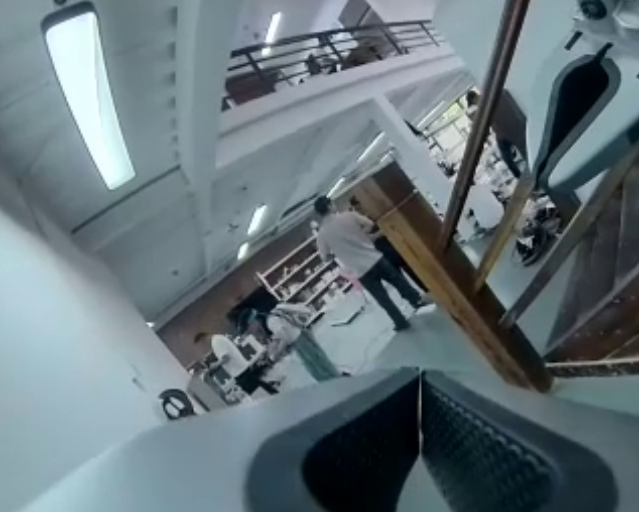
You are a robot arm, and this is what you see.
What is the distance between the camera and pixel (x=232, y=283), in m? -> Around 5.785 metres.
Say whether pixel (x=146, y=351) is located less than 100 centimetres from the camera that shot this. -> No.
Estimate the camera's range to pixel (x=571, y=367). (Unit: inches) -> Around 40.0 inches.
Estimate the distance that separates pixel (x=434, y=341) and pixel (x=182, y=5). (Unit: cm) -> Around 280.4 centimetres.
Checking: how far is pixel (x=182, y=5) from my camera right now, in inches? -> Around 48.5 inches.
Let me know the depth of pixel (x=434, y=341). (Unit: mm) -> Around 2411 millimetres.
